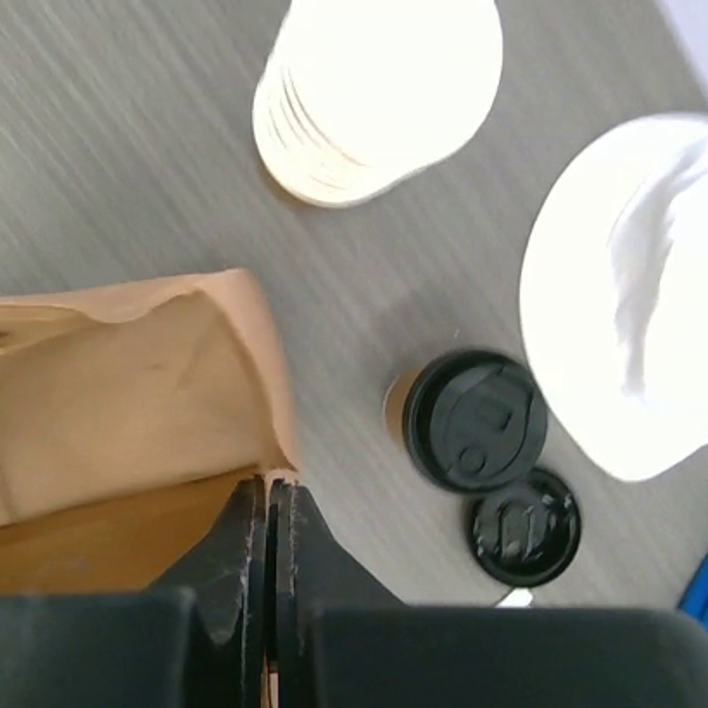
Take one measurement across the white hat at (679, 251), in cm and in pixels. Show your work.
Actual size ≈ 25.6 cm
Endpoints: (679, 116), (679, 461)
Size in the image = 461 - 116 = 345 px
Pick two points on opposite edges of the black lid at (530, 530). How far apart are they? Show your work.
Actual size ≈ 8.4 cm
Endpoints: (475, 559), (577, 506)
Size in the image = √((577 - 475)² + (559 - 506)²) = 115 px
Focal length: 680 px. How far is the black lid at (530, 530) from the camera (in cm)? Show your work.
Distance = focal length · actual size / size in the image = 680 · 8.4 / 115 = 49.7 cm
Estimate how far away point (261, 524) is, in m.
0.112
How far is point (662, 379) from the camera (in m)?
0.424
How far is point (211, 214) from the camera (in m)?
0.450
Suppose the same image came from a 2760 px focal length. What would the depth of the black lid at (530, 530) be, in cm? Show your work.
Distance = focal length · actual size / size in the image = 2760 · 8.4 / 115 = 201.6 cm
